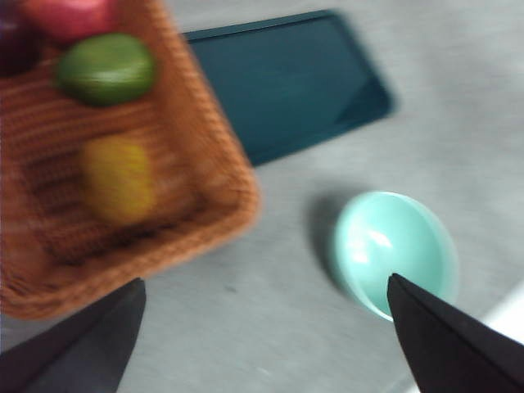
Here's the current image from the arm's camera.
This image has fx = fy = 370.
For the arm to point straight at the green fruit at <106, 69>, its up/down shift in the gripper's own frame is six centimetres up.
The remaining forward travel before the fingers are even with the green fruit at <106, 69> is twenty-one centimetres.
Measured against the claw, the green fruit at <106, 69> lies left.
